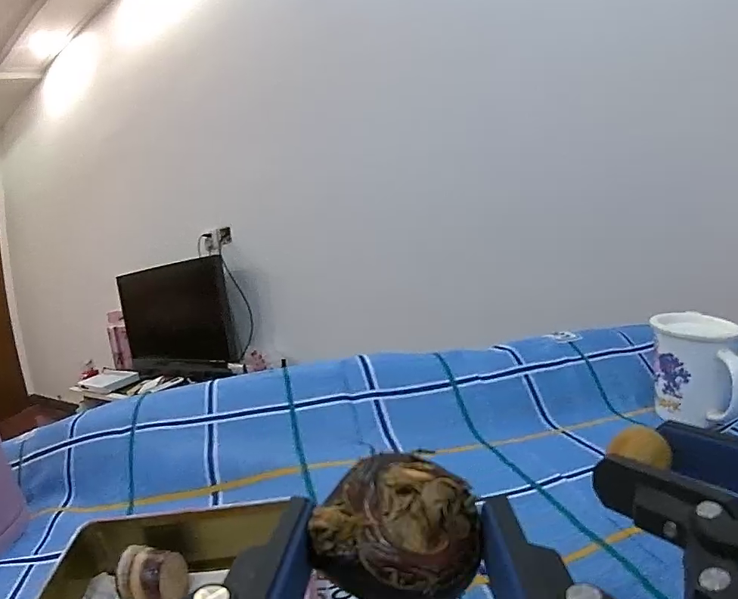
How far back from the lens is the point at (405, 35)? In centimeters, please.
140.6 centimeters from the camera.
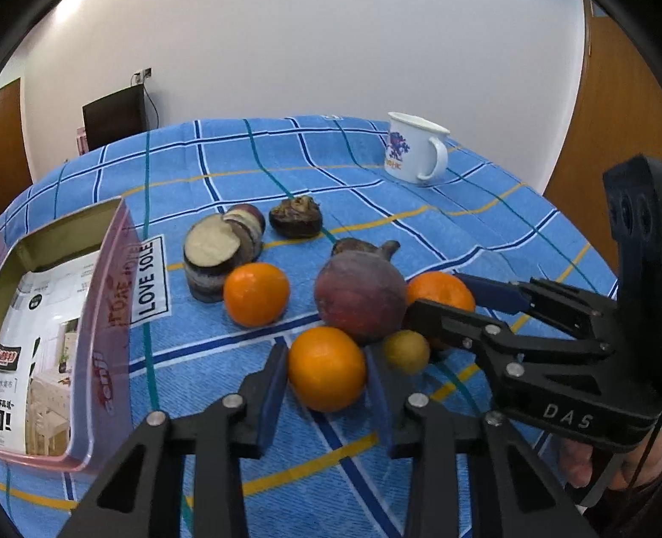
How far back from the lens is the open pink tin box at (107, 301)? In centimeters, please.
10.5 centimeters from the camera.
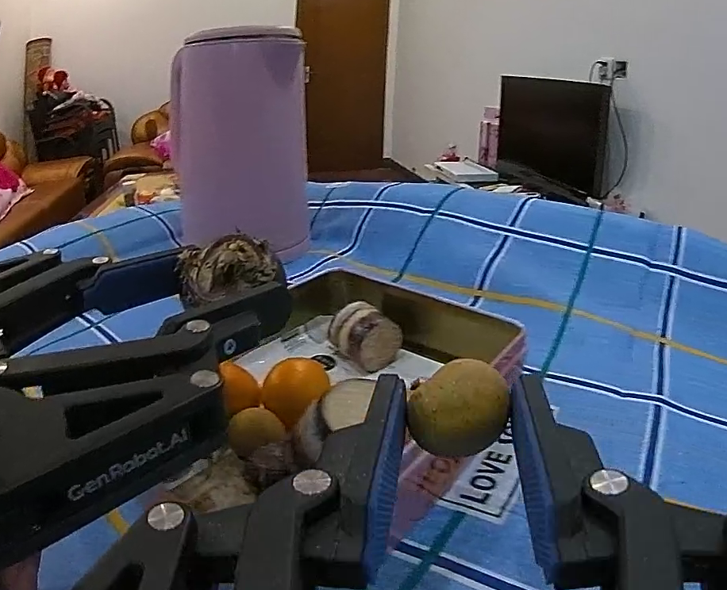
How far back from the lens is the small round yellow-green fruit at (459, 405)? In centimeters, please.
11.3 centimeters from the camera.
